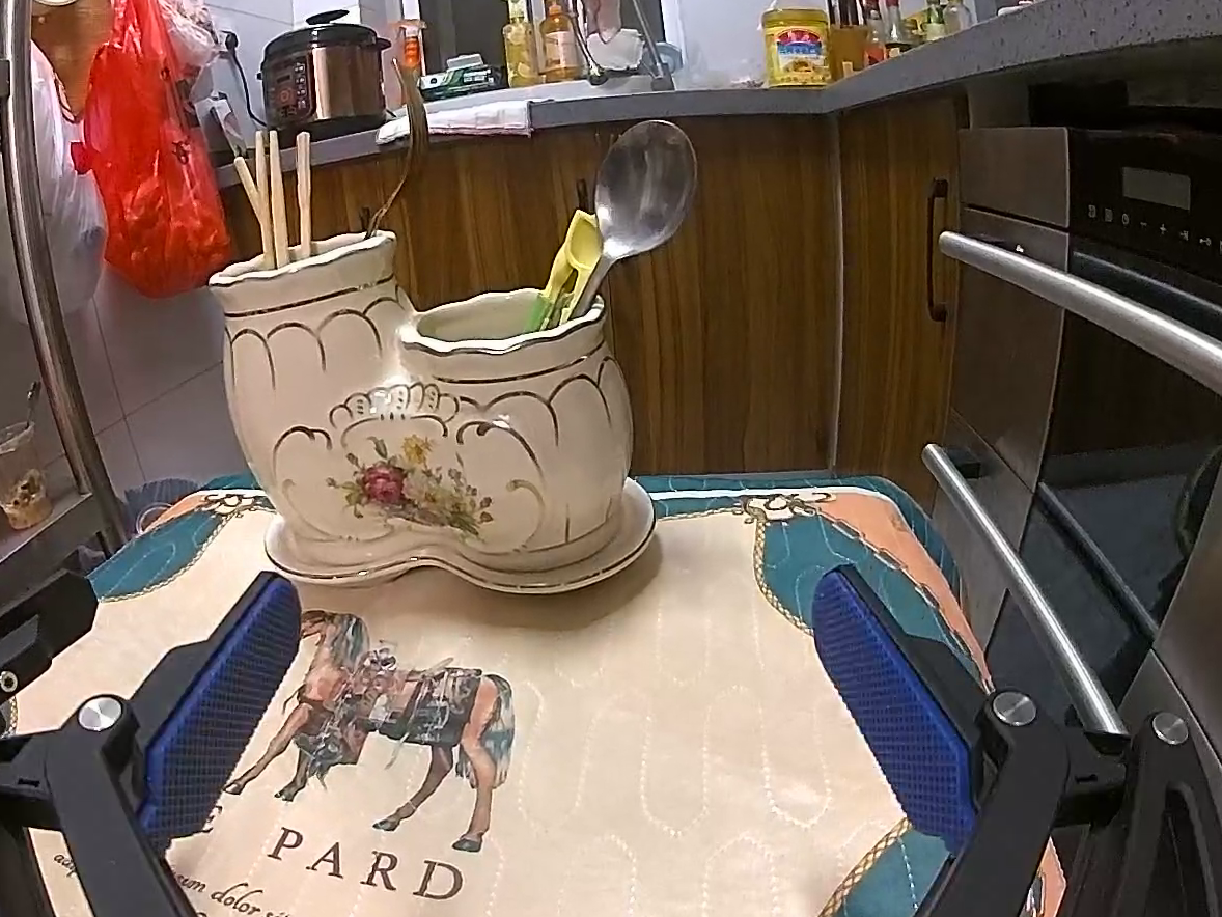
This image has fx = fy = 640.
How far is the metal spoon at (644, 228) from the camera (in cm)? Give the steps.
Actual span ≈ 2.9 cm
Edges: (596, 216), (673, 235)
Apparent span = √((673 - 596)² + (235 - 216)²) = 79 px
Distance from the camera = focal length · actual span / apparent span = 640 · 2.9 / 79 = 23.5 cm
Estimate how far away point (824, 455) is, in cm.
113.9
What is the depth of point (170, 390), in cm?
104.9
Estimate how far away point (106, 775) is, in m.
0.05
